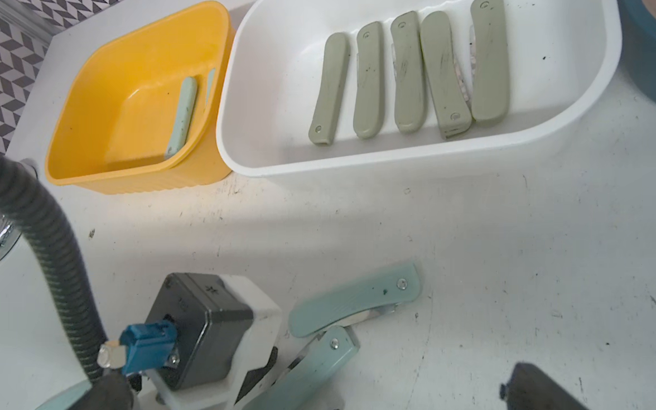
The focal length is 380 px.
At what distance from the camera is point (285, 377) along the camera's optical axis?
254 millimetres

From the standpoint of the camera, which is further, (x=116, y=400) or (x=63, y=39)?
(x=63, y=39)

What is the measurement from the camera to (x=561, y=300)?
218 mm

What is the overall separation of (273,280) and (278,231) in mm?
36

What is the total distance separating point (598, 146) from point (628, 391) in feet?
0.391

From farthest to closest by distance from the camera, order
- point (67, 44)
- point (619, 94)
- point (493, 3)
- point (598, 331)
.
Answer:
1. point (67, 44)
2. point (493, 3)
3. point (619, 94)
4. point (598, 331)

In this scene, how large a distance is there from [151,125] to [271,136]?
0.618 ft

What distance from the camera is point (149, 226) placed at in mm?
359

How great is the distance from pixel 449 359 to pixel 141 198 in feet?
1.032

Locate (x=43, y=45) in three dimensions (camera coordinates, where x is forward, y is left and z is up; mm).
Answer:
(677, 579, 303)

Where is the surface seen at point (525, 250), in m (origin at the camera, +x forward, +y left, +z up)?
(0.231, -0.110, -0.023)

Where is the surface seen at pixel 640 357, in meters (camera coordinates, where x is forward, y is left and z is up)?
(0.201, -0.145, -0.065)

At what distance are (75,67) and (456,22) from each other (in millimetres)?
602

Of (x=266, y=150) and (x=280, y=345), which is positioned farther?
(x=266, y=150)

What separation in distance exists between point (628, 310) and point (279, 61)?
0.970 ft

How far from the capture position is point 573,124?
7.37 inches

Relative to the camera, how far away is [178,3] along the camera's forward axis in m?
0.485

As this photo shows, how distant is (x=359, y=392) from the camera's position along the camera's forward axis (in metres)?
0.241

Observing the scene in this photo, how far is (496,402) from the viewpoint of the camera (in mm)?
216

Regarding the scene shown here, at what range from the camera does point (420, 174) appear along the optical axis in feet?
0.827

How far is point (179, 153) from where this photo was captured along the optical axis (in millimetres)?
299

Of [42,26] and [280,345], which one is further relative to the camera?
[42,26]

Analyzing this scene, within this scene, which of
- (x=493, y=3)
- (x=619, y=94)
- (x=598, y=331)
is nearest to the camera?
(x=598, y=331)
